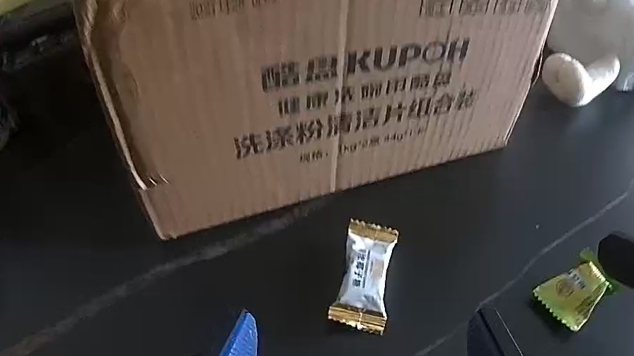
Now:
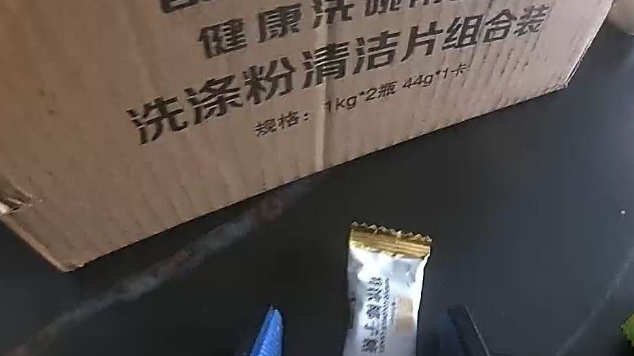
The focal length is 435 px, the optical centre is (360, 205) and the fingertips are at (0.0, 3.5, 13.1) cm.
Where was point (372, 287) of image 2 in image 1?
[360, 253]
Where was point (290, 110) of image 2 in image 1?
[318, 149]
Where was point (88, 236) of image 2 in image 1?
[187, 216]
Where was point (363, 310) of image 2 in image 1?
[354, 264]
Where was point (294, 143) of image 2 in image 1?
[319, 170]
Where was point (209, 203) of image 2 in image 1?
[264, 205]
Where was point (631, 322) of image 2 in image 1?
[540, 288]
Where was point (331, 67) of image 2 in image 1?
[342, 126]
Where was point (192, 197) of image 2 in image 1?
[255, 199]
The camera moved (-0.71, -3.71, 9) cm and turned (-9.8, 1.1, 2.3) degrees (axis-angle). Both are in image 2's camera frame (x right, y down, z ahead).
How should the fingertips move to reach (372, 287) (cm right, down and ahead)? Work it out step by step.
Match in image 1: (360, 253)
Lens distortion: small
Without the rotation = (360, 253) rotated by (9.8, -1.1, -2.3) degrees = (352, 179)
Disparity in y = 179 − 287 = -108 px
Pixels from centre = 179 − 205 = -26 px
Depth = (focal length × move down − pixels from centre × move ahead) ÷ disparity = (435 × (-3.71) − (-26) × 9) ÷ (-108) = (-1613.85 − (-234)) ÷ (-108) = -1379.85 ÷ (-108) = 12.8 cm
Right of the camera = (x − centre x) × depth ÷ focal length = (372 − 360) × 12.8 ÷ 435 = 0.4 cm
Down from the camera = (y − centre y) × depth ÷ focal length = (287 − 205) × 12.8 ÷ 435 = 2.4 cm
From the fingertips = (right, down, depth) − fingertips = (0.4, 2.4, 12.8) − (0.0, 3.5, 13.1) = (0.4, -1.1, -0.3) cm
Would the fingertips close on that exact spot? maybe
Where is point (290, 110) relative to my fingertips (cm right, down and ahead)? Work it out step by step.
Match in image 1: (318, 149)
Lens distortion: small
Without the rotation = (318, 149) rotated by (9.8, -1.1, -2.3) degrees = (304, 73)
Disparity in y = 73 − 110 = -37 px
Pixels from centre = 73 − 205 = -132 px
Depth = (focal length × move down − pixels from centre × move ahead) ÷ disparity = (435 × (-3.71) − (-132) × 9) ÷ (-37) = (-1613.85 − (-1188)) ÷ (-37) = -425.85 ÷ (-37) = 11.5 cm
Right of the camera = (x − centre x) × depth ÷ focal length = (290 − 360) × 11.5 ÷ 435 = -1.9 cm
Down from the camera = (y − centre y) × depth ÷ focal length = (110 − 205) × 11.5 ÷ 435 = -2.5 cm
From the fingertips = (right, down, depth) − fingertips = (-1.9, -2.5, 11.5) − (0.0, 3.5, 13.1) = (-1.9, -6.0, -1.6) cm
Would the fingertips close on that exact spot? no
